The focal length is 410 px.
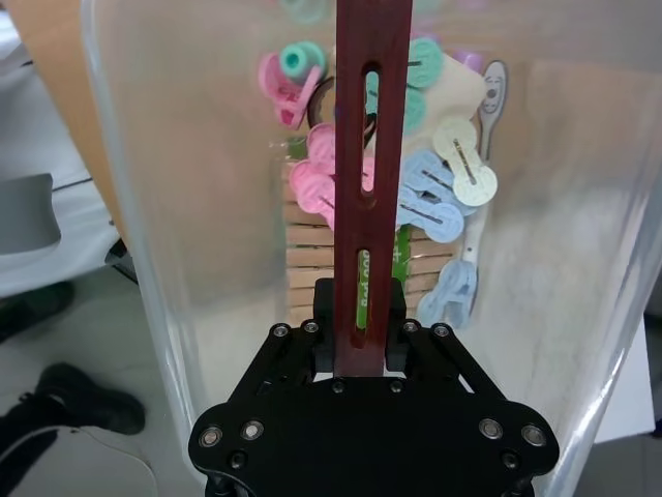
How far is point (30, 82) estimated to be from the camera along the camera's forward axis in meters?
0.526

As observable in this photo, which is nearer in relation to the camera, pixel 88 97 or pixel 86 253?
pixel 88 97

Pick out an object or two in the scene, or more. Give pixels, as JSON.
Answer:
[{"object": "handle", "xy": [372, 167]}]

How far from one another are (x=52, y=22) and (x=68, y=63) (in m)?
0.037

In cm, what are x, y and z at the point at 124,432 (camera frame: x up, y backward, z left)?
(-51.1, -112.4, 57.1)

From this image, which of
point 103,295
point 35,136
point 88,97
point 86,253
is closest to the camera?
point 88,97

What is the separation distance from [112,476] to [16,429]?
402mm

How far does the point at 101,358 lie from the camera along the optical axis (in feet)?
3.677

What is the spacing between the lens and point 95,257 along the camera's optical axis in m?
0.760

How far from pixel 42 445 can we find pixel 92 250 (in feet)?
1.855

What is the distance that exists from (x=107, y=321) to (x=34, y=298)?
0.174 metres

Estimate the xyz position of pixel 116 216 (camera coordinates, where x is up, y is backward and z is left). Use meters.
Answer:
(0.036, -0.451, 0.237)

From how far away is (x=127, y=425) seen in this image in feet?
3.667

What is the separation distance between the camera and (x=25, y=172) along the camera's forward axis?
56.1 centimetres

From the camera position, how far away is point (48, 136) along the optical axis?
547mm

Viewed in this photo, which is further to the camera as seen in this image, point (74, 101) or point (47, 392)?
point (47, 392)

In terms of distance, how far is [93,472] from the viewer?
1197mm

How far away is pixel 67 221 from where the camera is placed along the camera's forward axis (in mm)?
623
